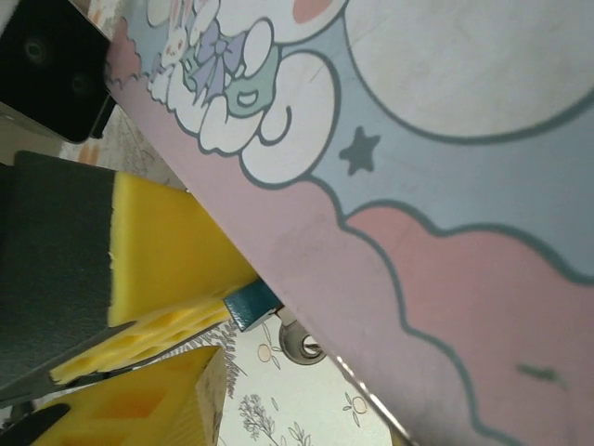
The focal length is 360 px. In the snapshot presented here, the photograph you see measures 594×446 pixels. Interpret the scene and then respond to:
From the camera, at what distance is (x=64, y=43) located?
121 millimetres

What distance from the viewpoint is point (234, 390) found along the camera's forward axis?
0.173m

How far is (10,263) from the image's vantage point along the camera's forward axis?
83mm

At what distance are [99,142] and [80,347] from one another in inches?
14.18

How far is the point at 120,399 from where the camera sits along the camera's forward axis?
0.229 ft

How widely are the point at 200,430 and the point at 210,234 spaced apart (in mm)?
42

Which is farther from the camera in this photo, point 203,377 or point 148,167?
point 148,167

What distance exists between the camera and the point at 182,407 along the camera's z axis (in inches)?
2.52

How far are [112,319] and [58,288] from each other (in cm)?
1.6

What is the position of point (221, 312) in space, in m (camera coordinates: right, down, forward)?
(-0.023, 0.027, 0.108)

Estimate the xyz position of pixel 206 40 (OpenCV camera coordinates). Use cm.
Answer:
(-2.1, -4.1, 8.1)

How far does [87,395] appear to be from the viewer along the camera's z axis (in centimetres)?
6.8

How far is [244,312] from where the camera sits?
0.309 feet

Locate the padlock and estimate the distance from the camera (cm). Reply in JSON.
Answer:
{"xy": [251, 305], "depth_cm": 9.4}

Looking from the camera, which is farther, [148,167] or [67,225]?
[148,167]

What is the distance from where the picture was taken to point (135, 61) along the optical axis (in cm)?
10.9

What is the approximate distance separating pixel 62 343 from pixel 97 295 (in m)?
0.012
